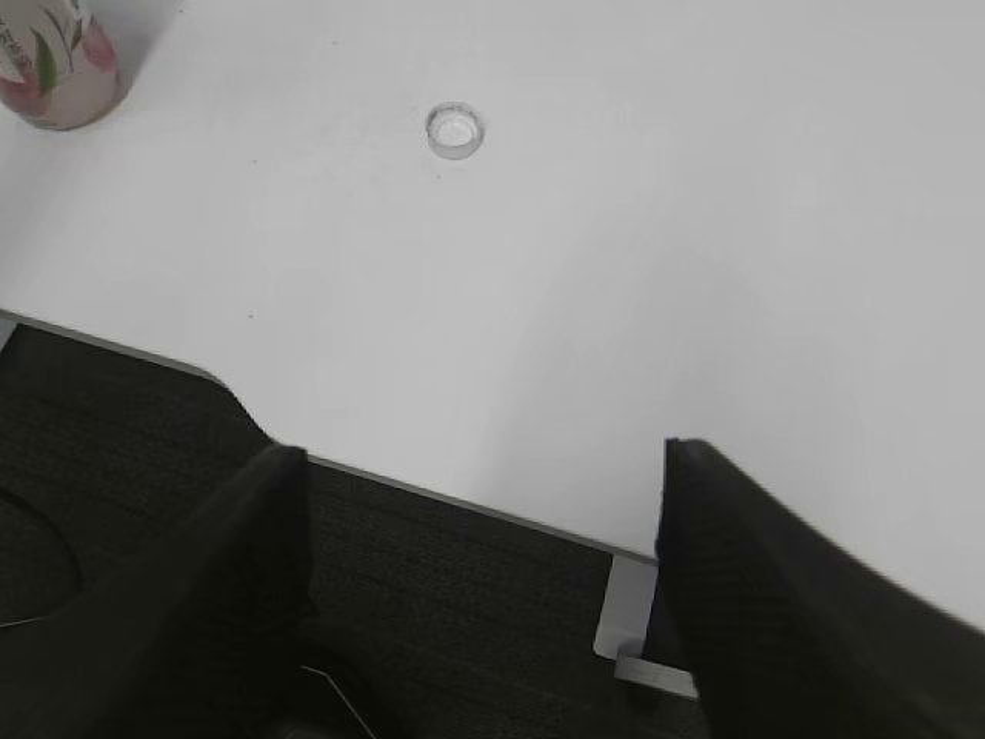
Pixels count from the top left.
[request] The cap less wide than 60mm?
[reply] Yes
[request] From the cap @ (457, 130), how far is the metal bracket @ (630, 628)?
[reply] Around 724mm, point to point.
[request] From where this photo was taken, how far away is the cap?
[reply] About 412mm from the camera.
